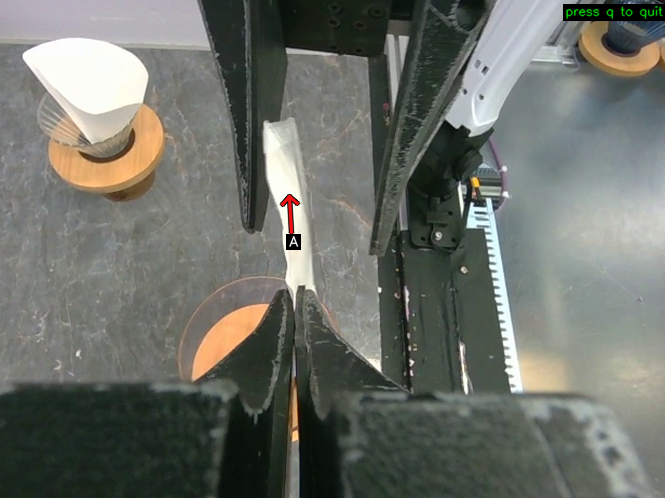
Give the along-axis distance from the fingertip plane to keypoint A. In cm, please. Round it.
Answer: 2
